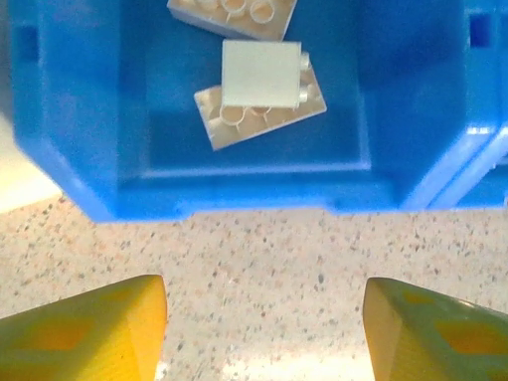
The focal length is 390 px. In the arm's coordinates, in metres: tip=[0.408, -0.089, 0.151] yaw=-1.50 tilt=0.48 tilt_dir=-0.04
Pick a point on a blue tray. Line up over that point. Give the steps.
Blue tray: at (403, 14)
Going straight down, the gripper lands at: (251, 214)
Gap right in the image ~ 0.064 m
Gap up in the image ~ 0.096 m
Image right, in the arm's axes = (cos(yaw), sin(yaw)) = (cos(-1.50), sin(-1.50)) = (0.071, -0.997)
Image up, in the arm's axes = (-sin(yaw), cos(yaw)) = (0.997, 0.071)
Move = gap right * image right + gap up * image up = 0.064 * (0.071, -0.997) + 0.096 * (0.997, 0.071) = (0.100, -0.057) m
Target = tip + move = (0.408, -0.089) + (0.100, -0.057) = (0.508, -0.146) m
Distance to move = sqrt(0.100**2 + (-0.057)**2) = 0.115 m
Lined up before the move (within 0.02 m)? 0.115 >= 0.02, so no
